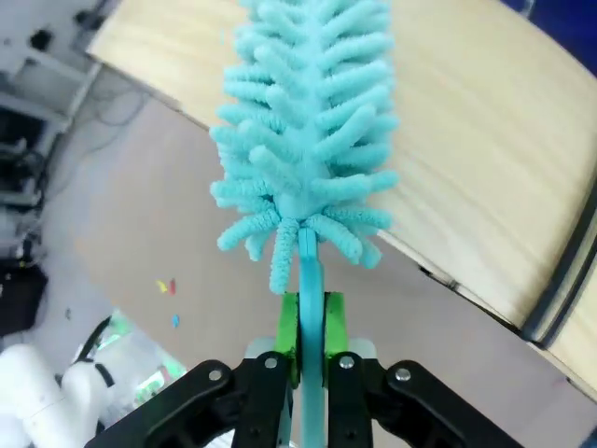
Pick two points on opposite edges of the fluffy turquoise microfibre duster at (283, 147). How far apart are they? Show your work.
Actual size ≈ 6.5 cm
Edge pixels: (217, 147), (389, 147)
Size in the image = 389 − 217 = 172 px
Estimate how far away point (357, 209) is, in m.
0.120
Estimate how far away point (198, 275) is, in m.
0.575
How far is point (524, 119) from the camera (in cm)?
17.2
